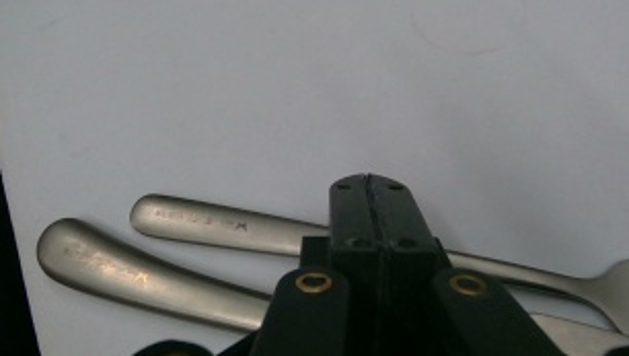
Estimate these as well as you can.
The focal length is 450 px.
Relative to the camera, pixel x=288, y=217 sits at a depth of 0.134 m.
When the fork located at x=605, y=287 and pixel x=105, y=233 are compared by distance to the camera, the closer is the fork located at x=605, y=287.
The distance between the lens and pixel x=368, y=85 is 0.149 m.
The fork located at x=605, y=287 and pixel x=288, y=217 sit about 0.086 m from each other.
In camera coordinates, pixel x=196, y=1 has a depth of 0.178 m.
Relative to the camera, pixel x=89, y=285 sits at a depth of 0.130 m.
